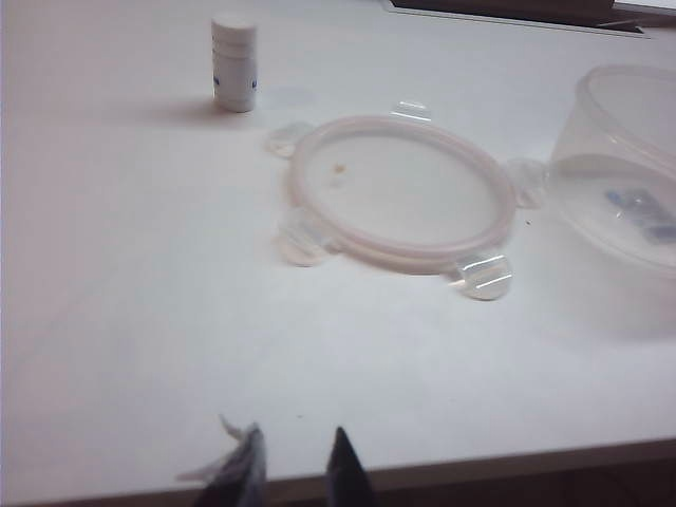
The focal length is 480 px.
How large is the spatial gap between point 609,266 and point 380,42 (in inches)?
13.84

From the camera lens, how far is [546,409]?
0.746ft

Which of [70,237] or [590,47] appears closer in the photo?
[70,237]

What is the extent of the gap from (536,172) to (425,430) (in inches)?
9.68

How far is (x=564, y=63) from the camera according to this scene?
0.556m

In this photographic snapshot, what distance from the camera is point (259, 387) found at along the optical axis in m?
0.216

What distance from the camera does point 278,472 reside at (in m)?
0.191

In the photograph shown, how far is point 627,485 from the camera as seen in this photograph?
9.31 inches

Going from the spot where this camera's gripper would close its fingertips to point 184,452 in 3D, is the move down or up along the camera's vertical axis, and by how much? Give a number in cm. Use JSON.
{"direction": "down", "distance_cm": 4.1}

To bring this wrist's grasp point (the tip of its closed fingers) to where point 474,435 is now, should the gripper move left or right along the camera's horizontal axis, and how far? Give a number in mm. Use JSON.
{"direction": "right", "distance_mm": 66}

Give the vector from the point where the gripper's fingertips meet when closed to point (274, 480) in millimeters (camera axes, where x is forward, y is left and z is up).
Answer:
(95, 19, -51)

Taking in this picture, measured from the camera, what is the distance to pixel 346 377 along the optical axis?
8.87 inches

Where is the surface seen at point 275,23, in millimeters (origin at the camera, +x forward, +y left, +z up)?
(524, 78, 251)

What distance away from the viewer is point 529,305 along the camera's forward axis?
273mm

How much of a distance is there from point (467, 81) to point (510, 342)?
32.2cm

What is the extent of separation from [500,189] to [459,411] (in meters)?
0.186

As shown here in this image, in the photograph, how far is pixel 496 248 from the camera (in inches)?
12.01

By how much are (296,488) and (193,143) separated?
9.69 inches

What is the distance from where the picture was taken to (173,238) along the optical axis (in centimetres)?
27.4

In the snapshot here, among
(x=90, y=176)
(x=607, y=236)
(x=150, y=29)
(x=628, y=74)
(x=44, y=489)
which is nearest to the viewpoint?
(x=44, y=489)

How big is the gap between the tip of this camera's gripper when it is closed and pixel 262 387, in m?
0.126

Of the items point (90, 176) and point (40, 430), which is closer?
point (40, 430)

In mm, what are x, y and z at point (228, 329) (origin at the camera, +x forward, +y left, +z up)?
(236, 58, -37)

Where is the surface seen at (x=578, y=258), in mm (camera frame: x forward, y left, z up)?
(310, -149, -2)

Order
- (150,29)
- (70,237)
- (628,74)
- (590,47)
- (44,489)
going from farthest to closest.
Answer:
(590,47)
(150,29)
(628,74)
(70,237)
(44,489)

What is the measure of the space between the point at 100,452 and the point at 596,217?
1.083ft
